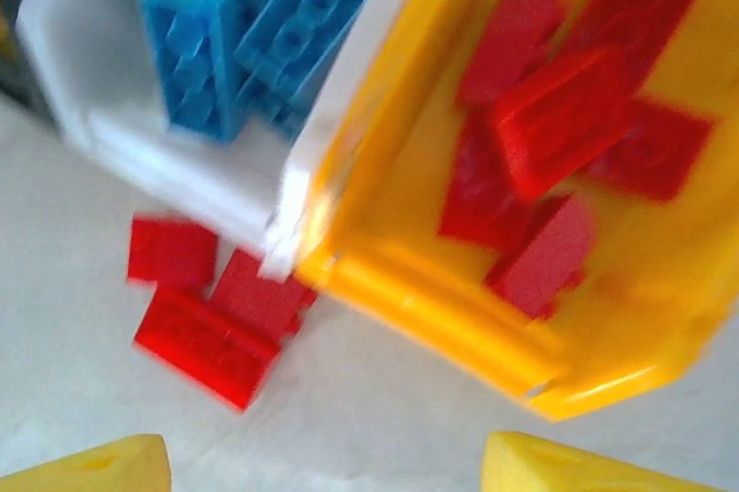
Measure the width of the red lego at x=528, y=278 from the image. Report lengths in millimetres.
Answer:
About 25 millimetres
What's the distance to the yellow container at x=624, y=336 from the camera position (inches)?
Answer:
About 6.4 inches
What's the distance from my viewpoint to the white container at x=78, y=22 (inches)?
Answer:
About 7.5 inches
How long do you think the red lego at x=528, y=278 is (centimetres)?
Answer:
About 4.4 centimetres
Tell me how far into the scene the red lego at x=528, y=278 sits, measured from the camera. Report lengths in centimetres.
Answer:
About 19.1 centimetres
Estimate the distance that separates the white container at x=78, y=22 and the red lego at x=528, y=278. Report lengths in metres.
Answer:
About 0.194 metres
